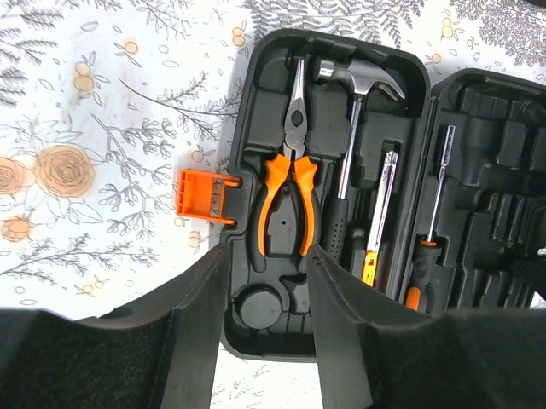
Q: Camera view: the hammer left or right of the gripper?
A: right
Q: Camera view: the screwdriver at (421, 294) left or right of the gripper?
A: right
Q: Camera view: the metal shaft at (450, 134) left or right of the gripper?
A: right
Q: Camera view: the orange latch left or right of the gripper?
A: left
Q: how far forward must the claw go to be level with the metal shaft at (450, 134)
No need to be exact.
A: 143 millimetres
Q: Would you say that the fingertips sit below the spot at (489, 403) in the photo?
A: no
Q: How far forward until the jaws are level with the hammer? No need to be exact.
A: 153 millimetres
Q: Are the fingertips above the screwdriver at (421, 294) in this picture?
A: yes
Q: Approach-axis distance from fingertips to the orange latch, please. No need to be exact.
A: 95 millimetres
